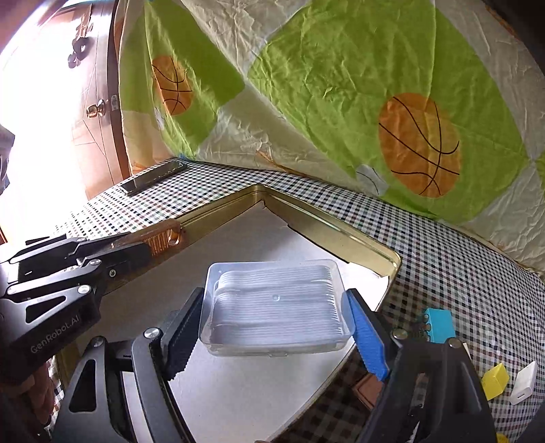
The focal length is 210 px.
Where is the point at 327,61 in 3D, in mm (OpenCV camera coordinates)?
(79, -260, 227)

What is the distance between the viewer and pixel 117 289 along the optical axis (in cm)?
17.0

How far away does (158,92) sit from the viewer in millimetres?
363

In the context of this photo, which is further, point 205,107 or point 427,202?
point 205,107

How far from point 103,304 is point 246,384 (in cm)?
16.3

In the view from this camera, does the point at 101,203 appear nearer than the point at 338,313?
No

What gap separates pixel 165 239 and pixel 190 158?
0.38m

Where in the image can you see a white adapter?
[525, 383]

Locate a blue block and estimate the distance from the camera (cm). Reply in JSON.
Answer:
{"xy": [439, 325], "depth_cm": 13.1}

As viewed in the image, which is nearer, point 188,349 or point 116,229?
point 188,349

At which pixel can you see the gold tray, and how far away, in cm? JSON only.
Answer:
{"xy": [388, 262], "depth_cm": 17.9}

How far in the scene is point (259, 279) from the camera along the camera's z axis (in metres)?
0.12

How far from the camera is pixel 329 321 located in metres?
0.10

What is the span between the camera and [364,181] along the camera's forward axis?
341 millimetres

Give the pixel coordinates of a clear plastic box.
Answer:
(276, 307)

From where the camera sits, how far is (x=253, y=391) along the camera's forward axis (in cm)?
12.0

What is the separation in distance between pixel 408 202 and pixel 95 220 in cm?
56.6

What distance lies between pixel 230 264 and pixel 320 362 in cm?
10.2

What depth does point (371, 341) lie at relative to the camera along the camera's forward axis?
0.07 meters

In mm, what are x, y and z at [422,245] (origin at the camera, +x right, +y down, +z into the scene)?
(225, 16, 262)

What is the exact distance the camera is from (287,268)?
0.406 ft
